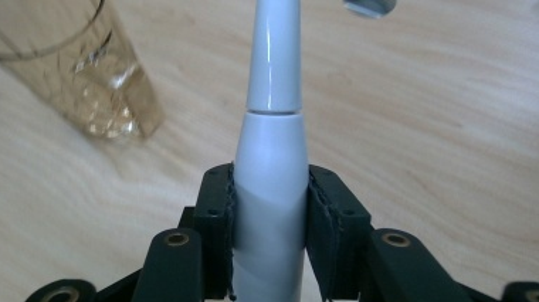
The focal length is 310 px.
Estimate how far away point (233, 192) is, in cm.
9.2
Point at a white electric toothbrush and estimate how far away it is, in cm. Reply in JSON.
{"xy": [271, 159], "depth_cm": 8.5}
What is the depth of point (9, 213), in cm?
23.3
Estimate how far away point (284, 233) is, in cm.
9.0
